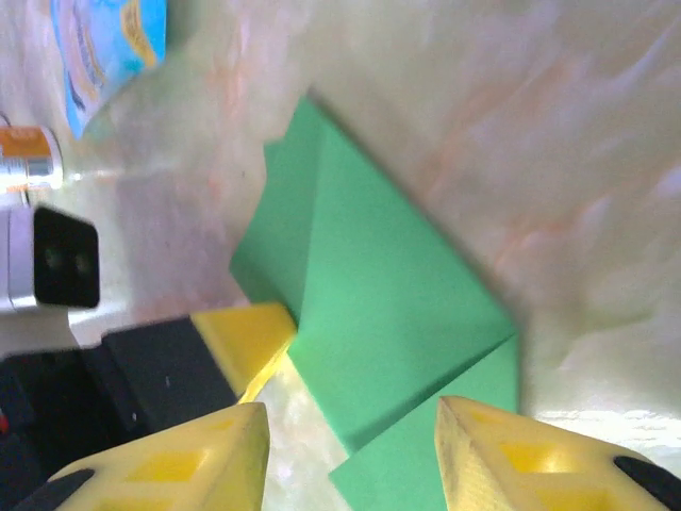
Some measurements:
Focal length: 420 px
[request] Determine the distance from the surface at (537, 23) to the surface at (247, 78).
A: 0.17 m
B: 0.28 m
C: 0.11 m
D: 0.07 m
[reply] C
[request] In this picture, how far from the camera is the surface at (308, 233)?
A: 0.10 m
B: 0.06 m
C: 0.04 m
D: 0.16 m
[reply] D
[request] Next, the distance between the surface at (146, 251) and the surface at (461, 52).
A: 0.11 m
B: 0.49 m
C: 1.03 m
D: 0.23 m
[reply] D
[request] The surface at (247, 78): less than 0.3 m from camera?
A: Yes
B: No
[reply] A
